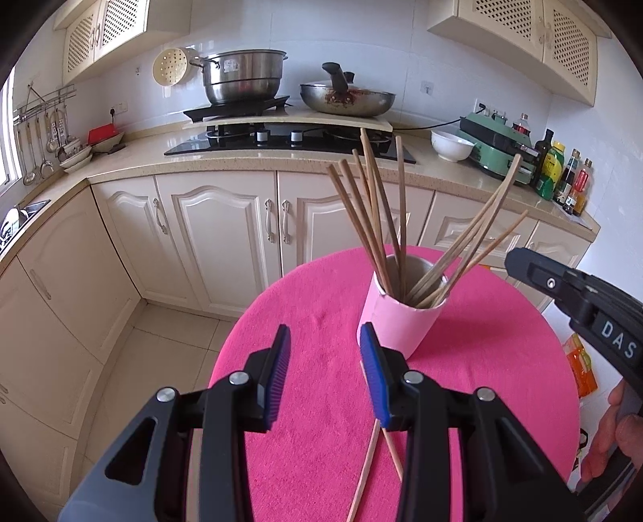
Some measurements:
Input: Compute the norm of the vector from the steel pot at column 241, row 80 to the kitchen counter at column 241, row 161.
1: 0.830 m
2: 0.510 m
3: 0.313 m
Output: 3: 0.313 m
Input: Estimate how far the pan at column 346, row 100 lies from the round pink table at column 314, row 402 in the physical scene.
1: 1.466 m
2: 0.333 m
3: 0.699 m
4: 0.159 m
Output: 3: 0.699 m
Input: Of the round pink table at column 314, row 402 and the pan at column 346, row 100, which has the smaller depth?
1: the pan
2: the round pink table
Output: 2: the round pink table
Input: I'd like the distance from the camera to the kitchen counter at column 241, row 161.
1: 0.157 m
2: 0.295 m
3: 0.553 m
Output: 3: 0.553 m
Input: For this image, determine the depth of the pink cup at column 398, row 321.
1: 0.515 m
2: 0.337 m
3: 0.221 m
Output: 3: 0.221 m
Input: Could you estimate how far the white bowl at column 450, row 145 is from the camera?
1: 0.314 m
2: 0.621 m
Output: 2: 0.621 m
